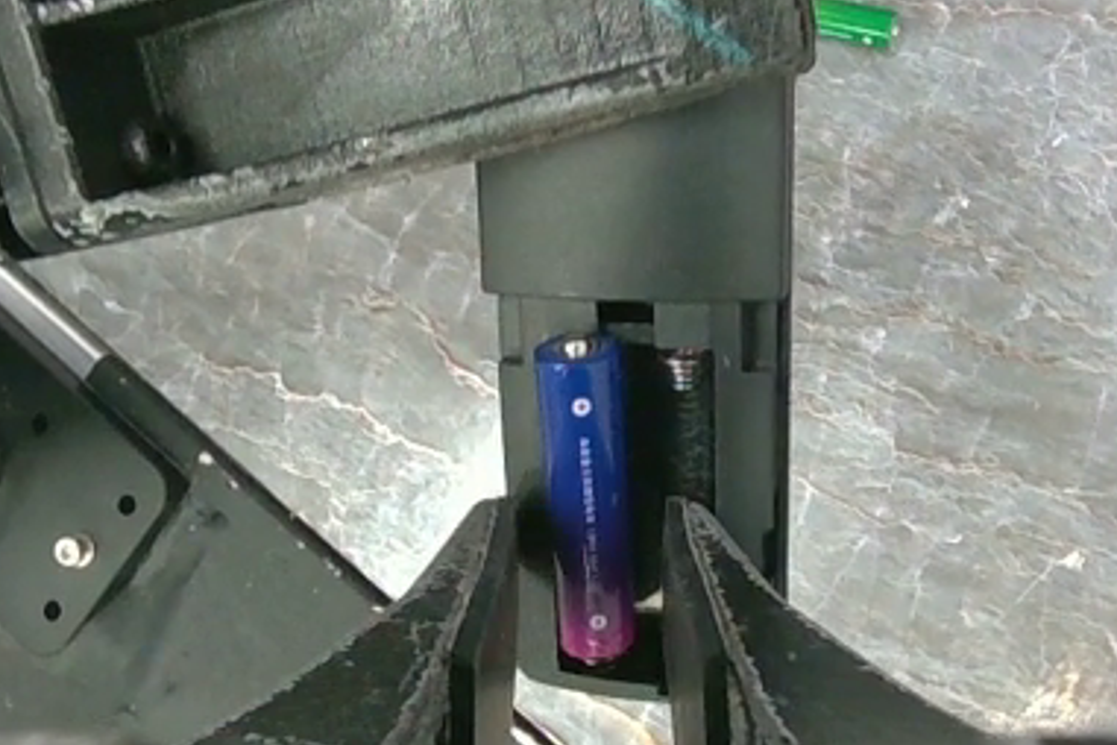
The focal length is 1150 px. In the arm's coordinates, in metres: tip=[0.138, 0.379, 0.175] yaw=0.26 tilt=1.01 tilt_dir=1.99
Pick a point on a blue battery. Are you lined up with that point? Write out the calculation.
Blue battery: pixel (581, 365)
Going straight down, the gripper lands at: (587, 529)
Gap right in the image ≈ 0.003 m
Gap up in the image ≈ 0.020 m
Image right, in the arm's axes = (cos(yaw), sin(yaw)) = (cos(0.26), sin(0.26)) = (0.966, 0.257)
Image up, in the arm's axes = (-sin(yaw), cos(yaw)) = (-0.257, 0.966)
Move = gap right × image right + gap up × image up = 0.003 × (0.966, 0.257) + 0.020 × (-0.257, 0.966) = (-0.002, 0.020) m
Goal = tip + move = (0.138, 0.379) + (-0.002, 0.020) = (0.136, 0.399) m
Length of the move = √((-0.002)² + 0.020²) = 0.02010 m
Lined up (within 0.02 m)? 0.02010 ≥ 0.02, so no
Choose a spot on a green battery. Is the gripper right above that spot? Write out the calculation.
Green battery: pixel (854, 21)
Going straight down, the gripper lands at: (587, 529)
Gap right in the image ≈ 0.034 m
Gap up in the image ≈ 0.129 m
Image right, in the arm's axes = (cos(yaw), sin(yaw)) = (cos(0.26), sin(0.26)) = (0.966, 0.257)
Image up, in the arm's axes = (-sin(yaw), cos(yaw)) = (-0.257, 0.966)
Move = gap right × image right + gap up × image up = 0.034 × (0.966, 0.257) + 0.129 × (-0.257, 0.966) = (0.000, 0.133) m
Goal = tip + move = (0.138, 0.379) + (0.000, 0.133) = (0.138, 0.512) m
Length of the move = √(0.000² + 0.133²) = 0.133 m
Lined up (within 0.02 m)? 0.133 ≥ 0.02, so no
